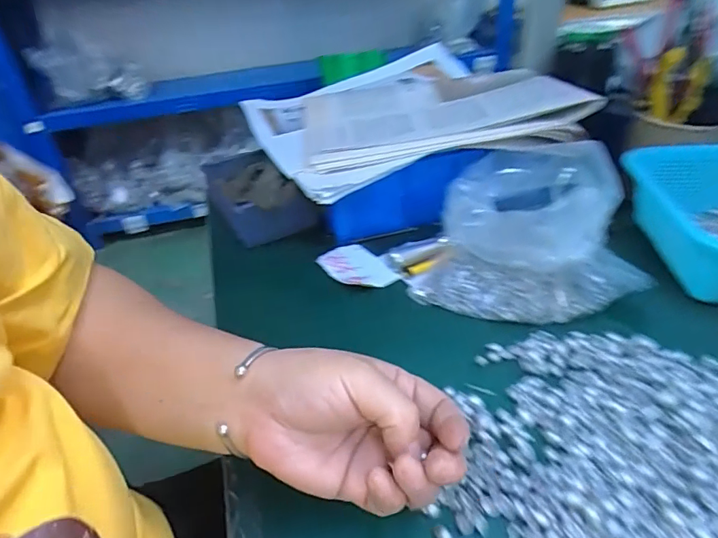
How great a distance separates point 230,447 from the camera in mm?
234

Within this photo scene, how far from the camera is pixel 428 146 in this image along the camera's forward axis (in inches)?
16.41

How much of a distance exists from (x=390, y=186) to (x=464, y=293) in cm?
16.1

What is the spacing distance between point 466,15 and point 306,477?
195.3 centimetres

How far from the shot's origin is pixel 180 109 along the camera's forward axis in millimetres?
2015

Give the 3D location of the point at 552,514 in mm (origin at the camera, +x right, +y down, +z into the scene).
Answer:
(105, 133, 244)

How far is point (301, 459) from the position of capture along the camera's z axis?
0.724ft

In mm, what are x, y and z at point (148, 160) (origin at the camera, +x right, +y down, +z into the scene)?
(-1000, -516, 2136)

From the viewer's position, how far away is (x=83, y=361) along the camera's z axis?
264mm

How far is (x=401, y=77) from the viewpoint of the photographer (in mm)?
607

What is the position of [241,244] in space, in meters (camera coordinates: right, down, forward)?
(-0.132, -0.027, 0.505)

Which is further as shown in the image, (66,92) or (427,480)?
(66,92)

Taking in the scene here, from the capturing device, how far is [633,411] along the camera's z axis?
287mm

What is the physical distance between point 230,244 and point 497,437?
0.364m

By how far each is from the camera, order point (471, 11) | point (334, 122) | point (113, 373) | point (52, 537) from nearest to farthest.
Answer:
point (52, 537) → point (113, 373) → point (334, 122) → point (471, 11)

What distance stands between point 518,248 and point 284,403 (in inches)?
8.70

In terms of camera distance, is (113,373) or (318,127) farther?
(318,127)

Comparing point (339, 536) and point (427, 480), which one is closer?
point (427, 480)

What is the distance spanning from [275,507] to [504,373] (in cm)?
17.9

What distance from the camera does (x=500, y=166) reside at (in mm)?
436

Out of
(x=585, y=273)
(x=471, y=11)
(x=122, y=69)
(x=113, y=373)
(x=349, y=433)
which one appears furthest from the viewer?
(x=122, y=69)

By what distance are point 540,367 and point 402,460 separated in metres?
0.170

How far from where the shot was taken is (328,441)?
22.9cm
